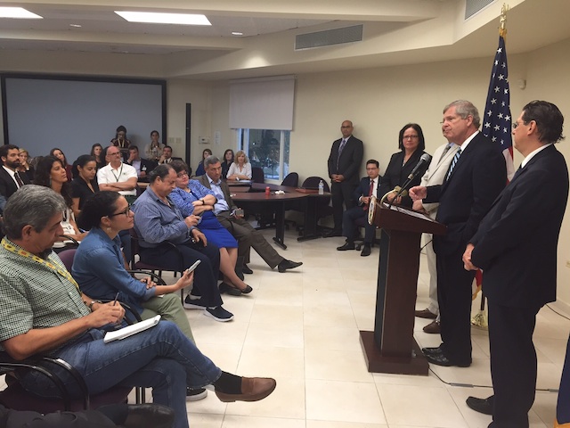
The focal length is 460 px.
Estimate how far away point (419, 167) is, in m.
2.801
